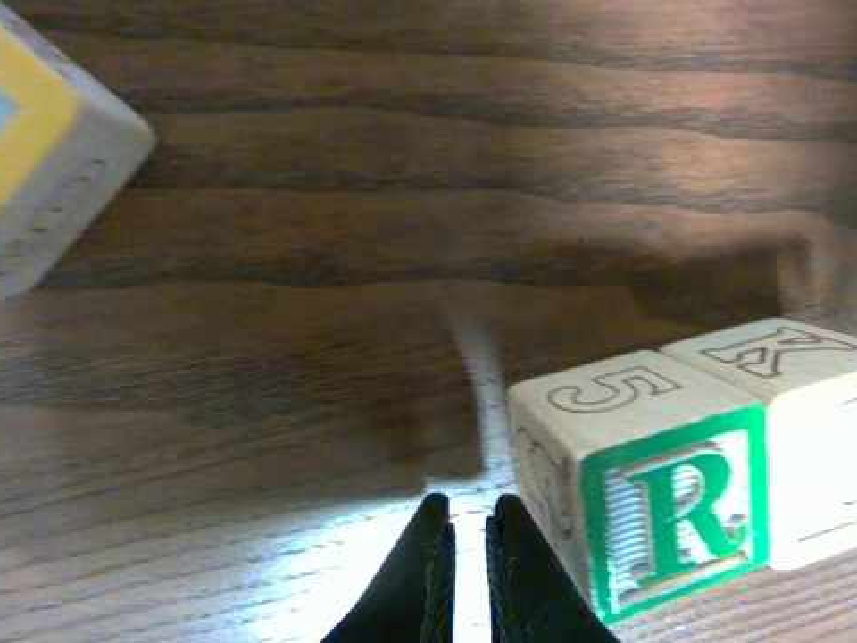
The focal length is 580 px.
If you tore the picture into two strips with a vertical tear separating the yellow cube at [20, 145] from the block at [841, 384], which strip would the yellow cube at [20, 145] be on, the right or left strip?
left

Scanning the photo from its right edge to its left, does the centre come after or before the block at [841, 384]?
after

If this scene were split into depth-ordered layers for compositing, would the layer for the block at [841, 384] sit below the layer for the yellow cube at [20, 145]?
yes

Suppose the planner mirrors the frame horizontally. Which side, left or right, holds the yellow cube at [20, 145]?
right

